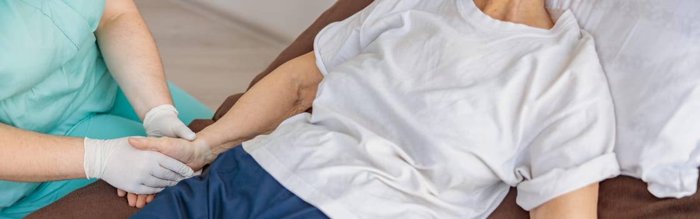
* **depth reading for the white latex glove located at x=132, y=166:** 1.69 m.
